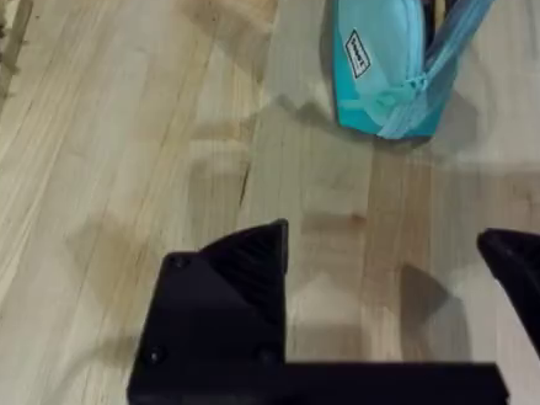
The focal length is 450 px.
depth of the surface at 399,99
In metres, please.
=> 0.288 m
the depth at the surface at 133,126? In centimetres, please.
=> 34.3 cm
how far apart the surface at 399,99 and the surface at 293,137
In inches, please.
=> 3.4 in
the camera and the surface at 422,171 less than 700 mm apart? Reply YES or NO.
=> YES
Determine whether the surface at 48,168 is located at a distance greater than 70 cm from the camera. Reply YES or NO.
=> NO
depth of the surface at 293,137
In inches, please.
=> 13.4 in
